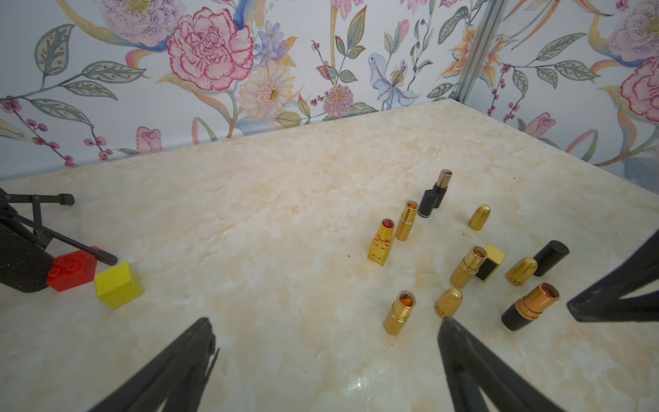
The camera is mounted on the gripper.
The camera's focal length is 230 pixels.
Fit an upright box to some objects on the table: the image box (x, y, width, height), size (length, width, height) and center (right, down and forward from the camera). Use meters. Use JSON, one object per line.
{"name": "gold lipstick tube", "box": [383, 290, 33, 45], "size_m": [0.019, 0.018, 0.059], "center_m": [0.068, 0.104, 0.237]}
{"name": "gold lipstick tube", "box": [501, 283, 59, 48], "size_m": [0.023, 0.018, 0.065], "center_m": [0.207, 0.101, 0.246]}
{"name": "yellow block", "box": [95, 262, 49, 48], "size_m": [0.033, 0.031, 0.031], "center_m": [-0.231, 0.083, 0.257]}
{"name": "gold lipstick tube", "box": [368, 219, 26, 47], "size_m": [0.023, 0.020, 0.060], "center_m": [0.067, 0.045, 0.298]}

